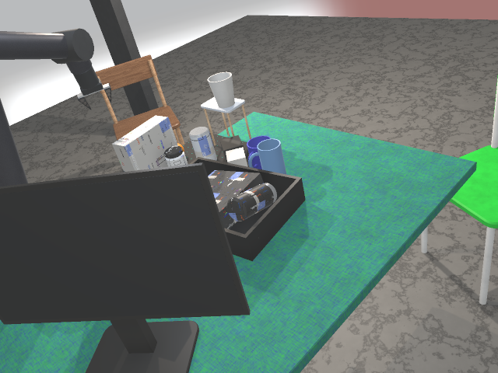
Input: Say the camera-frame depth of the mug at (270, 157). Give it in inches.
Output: It's roughly 51.1 inches from the lens.
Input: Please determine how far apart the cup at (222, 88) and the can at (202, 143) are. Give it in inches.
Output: Roughly 7.3 inches in a straight line.
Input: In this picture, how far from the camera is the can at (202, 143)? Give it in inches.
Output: 57.2 inches or so.
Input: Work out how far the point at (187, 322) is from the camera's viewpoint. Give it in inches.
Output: 37.5 inches, roughly.
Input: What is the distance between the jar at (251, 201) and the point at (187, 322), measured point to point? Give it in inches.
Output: roughly 13.0 inches
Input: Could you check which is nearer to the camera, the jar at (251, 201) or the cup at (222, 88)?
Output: The jar is in front.
